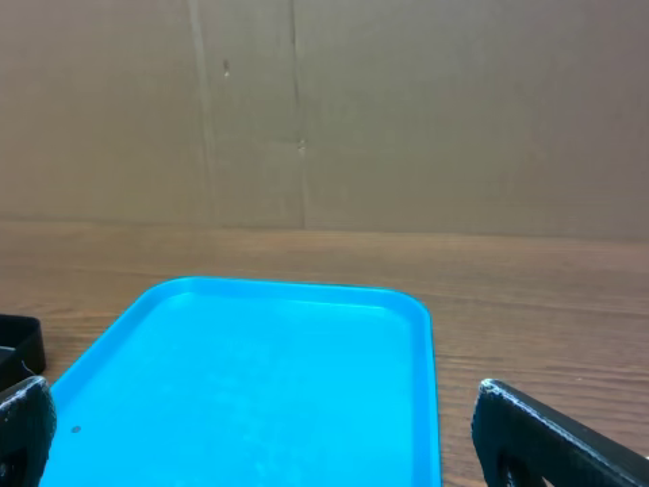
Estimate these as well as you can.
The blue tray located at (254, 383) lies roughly twenty-eight centimetres from the fingertips.
